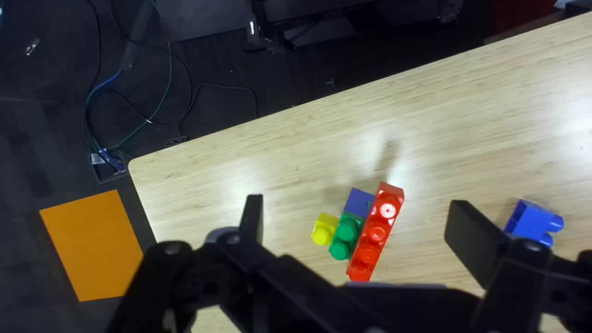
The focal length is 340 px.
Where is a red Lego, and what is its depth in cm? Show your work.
Location: (377, 232)
Edge pixels: (362, 229), (387, 239)
Apparent size = √((387 − 362)² + (239 − 229)²) = 27 px
Real size ≈ 3.2 cm
Depth = focal length × real size ÷ apparent size = 340 × 3.2 ÷ 27 = 40.3 cm
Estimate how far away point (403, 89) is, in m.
0.53
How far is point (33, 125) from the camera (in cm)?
191.2
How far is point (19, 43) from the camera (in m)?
1.79
